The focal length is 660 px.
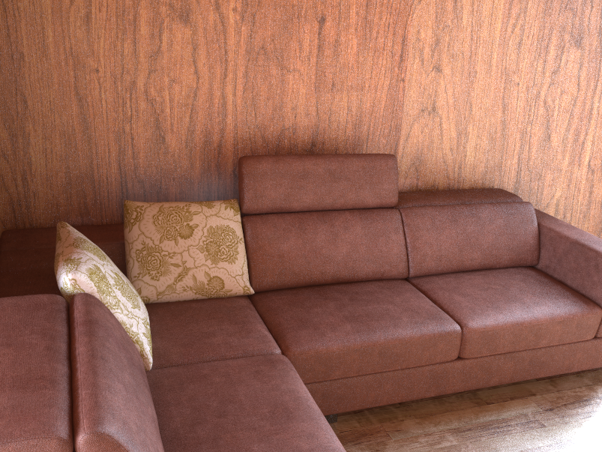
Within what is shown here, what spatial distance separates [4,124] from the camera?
2.30 m

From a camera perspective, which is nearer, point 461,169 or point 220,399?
point 220,399

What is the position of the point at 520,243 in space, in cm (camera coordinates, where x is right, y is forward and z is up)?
(92, 273, -8)

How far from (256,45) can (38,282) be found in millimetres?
1143

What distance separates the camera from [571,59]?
296cm

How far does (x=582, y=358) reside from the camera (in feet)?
8.04

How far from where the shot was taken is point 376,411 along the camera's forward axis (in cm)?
225

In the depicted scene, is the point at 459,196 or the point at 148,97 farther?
the point at 459,196

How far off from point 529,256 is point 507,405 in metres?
0.70

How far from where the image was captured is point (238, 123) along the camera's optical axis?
2.56 metres

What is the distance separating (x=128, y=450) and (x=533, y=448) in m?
1.38

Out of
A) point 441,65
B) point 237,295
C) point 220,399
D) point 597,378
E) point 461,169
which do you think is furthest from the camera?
point 461,169

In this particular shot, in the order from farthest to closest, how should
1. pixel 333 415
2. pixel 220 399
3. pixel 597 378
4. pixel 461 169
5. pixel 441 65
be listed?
pixel 461 169, pixel 441 65, pixel 597 378, pixel 333 415, pixel 220 399

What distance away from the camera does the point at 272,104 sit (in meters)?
2.58

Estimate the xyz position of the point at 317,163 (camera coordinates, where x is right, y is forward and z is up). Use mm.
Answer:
(62, 2480, 233)

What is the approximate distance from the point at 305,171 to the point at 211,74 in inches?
19.6

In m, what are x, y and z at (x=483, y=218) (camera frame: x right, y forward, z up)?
(0.75, 2.69, 0.03)

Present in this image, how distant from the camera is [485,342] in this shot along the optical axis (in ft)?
7.39

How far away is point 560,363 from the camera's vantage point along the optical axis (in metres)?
2.42

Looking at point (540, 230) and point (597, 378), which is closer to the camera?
point (597, 378)

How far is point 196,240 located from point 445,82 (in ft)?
4.18

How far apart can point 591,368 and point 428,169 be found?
1.05 meters

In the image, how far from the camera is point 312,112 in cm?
264
